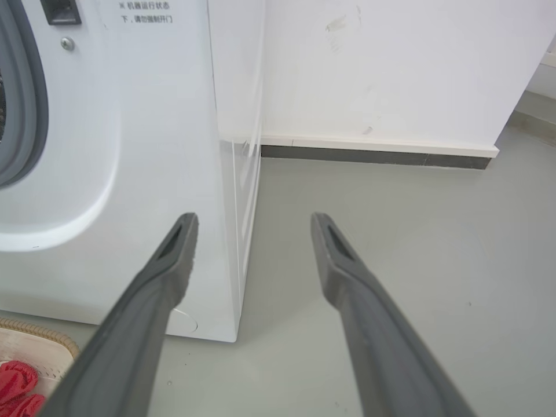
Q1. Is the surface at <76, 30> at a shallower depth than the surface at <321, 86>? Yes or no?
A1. yes

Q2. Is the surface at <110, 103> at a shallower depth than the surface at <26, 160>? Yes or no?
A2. yes

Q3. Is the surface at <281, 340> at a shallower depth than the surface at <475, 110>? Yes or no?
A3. yes

